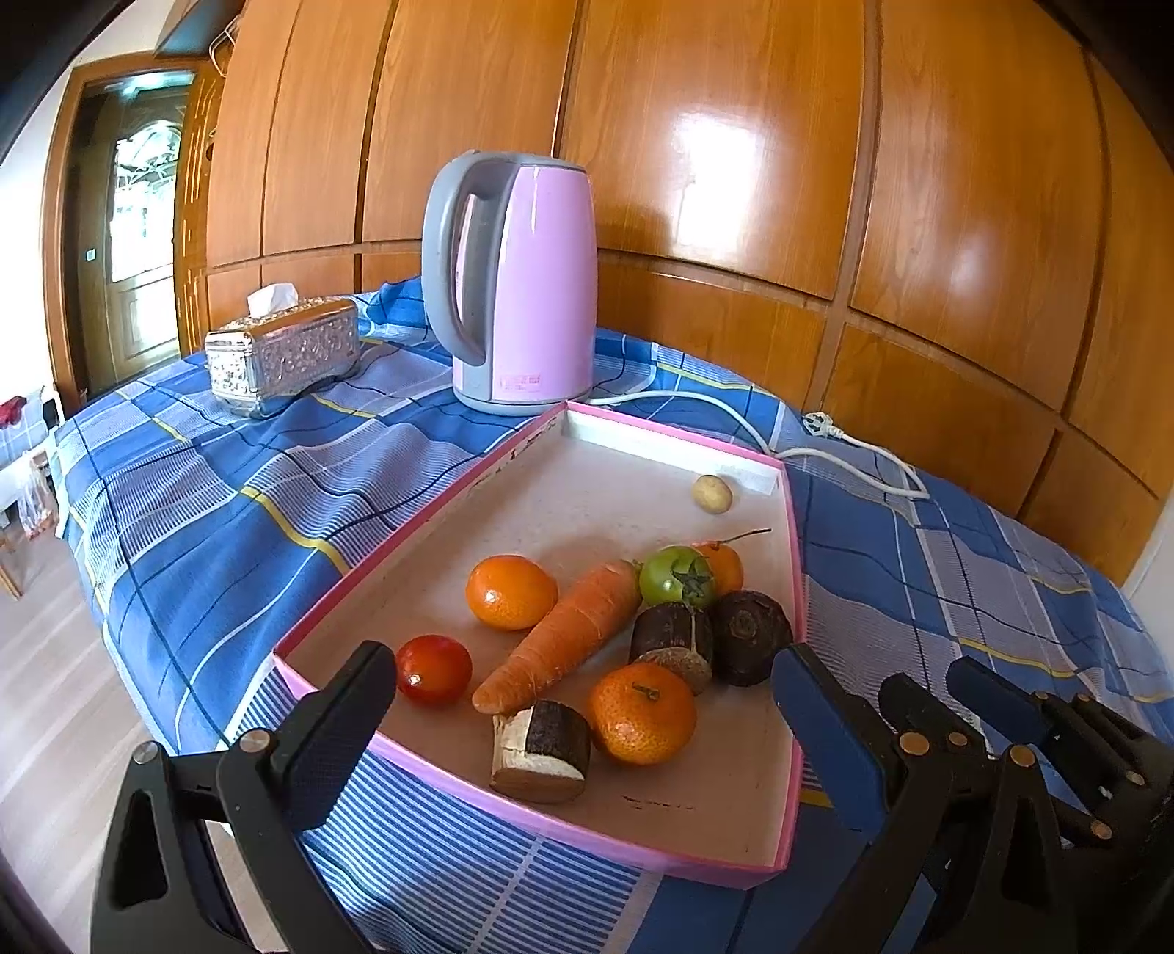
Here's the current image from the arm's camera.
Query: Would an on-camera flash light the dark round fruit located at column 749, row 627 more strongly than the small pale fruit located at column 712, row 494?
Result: yes
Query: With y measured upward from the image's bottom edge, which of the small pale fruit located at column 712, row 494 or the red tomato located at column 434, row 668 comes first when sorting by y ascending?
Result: the red tomato
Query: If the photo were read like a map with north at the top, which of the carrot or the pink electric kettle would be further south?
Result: the carrot
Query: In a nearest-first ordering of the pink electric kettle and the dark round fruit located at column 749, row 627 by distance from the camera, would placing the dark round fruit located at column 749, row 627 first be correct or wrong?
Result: correct
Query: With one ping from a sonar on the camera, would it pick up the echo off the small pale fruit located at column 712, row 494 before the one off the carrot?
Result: no
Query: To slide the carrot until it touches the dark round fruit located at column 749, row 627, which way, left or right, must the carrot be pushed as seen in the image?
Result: right
